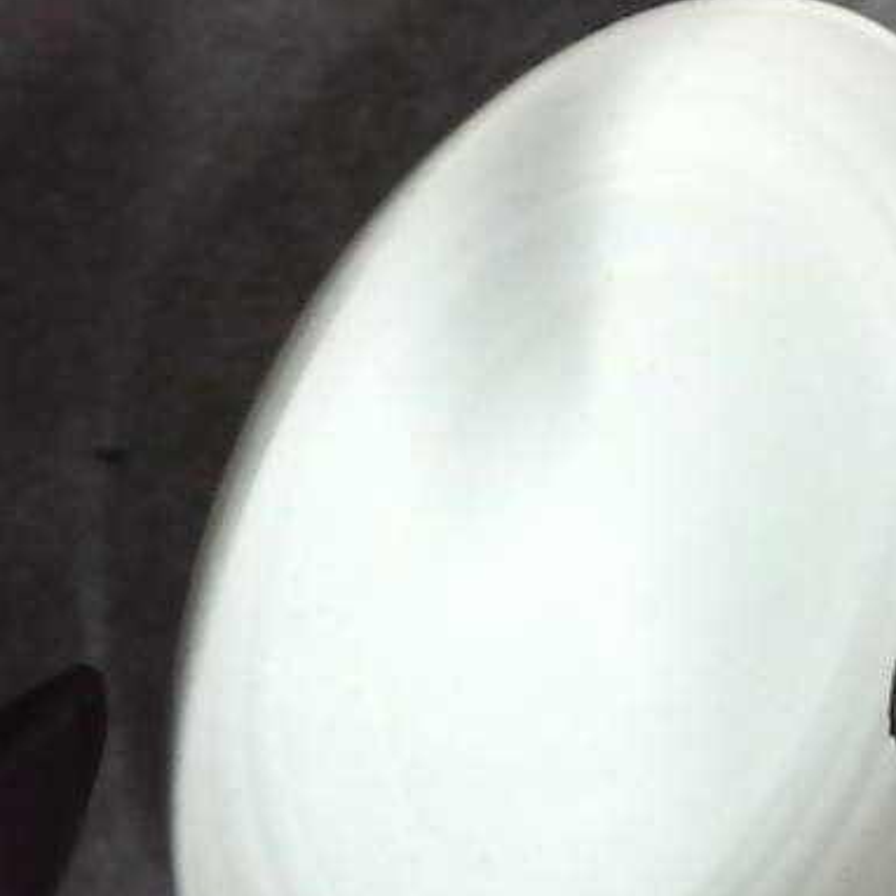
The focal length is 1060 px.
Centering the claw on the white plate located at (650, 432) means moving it 0.025 meters to the right and 0.005 meters up.
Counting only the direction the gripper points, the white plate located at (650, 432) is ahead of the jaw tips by 0.070 meters.
